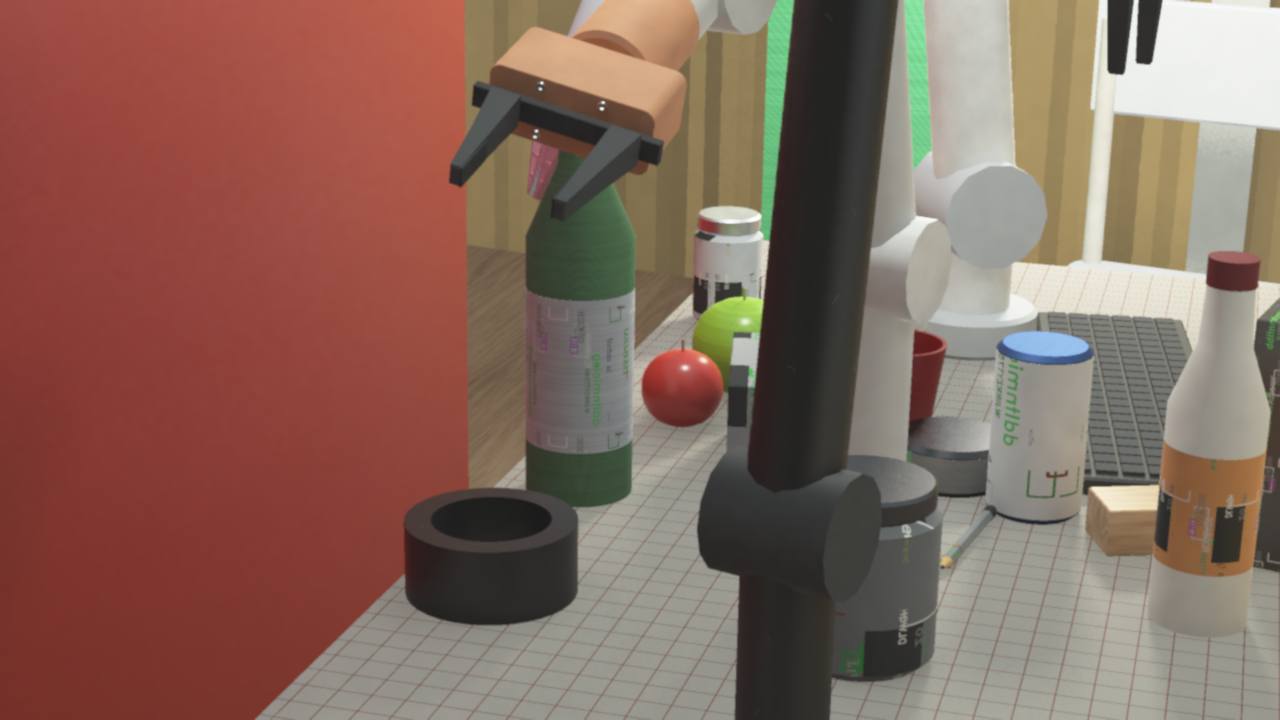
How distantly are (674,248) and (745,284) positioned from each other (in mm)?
2858

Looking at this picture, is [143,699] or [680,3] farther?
[143,699]

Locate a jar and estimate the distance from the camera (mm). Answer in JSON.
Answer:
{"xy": [726, 256], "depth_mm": 1848}

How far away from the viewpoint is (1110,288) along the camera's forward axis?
2027 millimetres

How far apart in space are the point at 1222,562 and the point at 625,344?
426 mm

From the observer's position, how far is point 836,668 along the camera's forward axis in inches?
46.80

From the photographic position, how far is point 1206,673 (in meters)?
1.212

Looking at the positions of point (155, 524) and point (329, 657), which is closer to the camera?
point (329, 657)

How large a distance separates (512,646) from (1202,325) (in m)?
0.452

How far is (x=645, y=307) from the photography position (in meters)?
4.472

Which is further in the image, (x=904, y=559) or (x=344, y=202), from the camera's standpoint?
(x=344, y=202)

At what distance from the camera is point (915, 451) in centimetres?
147.7

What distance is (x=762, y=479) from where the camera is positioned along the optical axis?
89.8 centimetres

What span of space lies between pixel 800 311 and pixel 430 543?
1.460 feet

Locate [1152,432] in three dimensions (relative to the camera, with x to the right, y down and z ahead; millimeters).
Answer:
(388, 55, 1568)

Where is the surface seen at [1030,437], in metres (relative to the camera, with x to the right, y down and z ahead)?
(0.266, 0.053, 1.410)

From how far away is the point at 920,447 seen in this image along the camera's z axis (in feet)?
4.845

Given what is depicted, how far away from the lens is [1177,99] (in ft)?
9.689
